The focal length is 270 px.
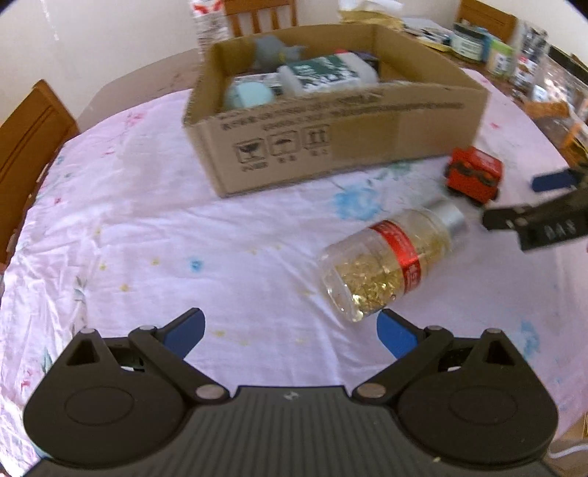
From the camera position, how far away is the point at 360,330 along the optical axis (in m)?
0.158

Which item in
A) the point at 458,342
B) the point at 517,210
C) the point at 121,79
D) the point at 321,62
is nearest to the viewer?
the point at 458,342

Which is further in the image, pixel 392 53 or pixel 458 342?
pixel 392 53

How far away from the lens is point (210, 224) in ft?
0.687

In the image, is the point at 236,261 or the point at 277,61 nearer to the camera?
the point at 236,261

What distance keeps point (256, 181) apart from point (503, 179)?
0.795 feet

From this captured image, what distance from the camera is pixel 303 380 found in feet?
0.478

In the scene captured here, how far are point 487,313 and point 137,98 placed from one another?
1.857 ft

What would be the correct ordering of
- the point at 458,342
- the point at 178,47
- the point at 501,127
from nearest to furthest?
the point at 458,342, the point at 501,127, the point at 178,47

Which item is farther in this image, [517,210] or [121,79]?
[121,79]

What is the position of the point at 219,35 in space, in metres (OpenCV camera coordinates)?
(-0.131, -0.385, 0.377)

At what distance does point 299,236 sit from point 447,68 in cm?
23.7

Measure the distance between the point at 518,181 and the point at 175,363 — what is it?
1.052ft

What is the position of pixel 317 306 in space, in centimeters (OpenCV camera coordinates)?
(1.6, 3.8, 16.9)

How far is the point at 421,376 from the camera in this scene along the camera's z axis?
6.7 centimetres

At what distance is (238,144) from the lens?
0.178 m

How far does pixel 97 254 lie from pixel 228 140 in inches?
6.15

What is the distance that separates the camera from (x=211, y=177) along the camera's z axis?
198mm

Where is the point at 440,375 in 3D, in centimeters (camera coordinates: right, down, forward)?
(4.0, 3.5, 6.0)

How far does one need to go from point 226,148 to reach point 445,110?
17.5 centimetres

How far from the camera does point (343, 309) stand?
0.157m

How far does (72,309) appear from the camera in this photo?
0.175m

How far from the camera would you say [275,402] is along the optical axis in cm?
5.6
